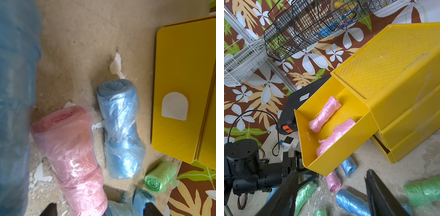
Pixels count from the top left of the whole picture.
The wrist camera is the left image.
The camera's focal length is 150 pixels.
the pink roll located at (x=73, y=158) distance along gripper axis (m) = 0.02
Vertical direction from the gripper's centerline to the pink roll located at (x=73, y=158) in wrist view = up
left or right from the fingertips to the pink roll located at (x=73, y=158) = left
